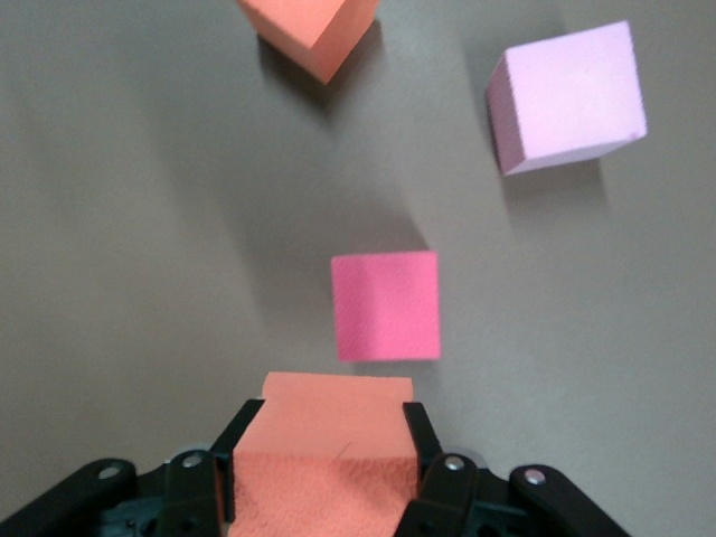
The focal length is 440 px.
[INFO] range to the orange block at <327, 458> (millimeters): 118
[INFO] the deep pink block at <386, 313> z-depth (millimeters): 244
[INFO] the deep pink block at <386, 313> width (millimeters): 58
